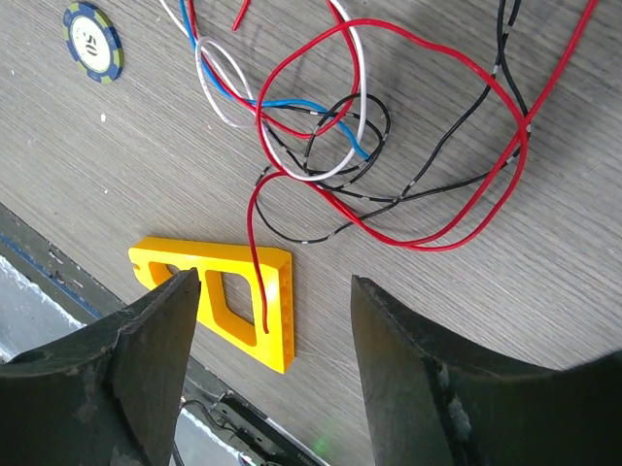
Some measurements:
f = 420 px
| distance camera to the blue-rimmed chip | 21.8 cm |
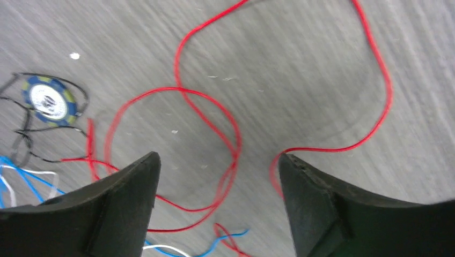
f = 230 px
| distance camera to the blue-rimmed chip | 16.4 cm |
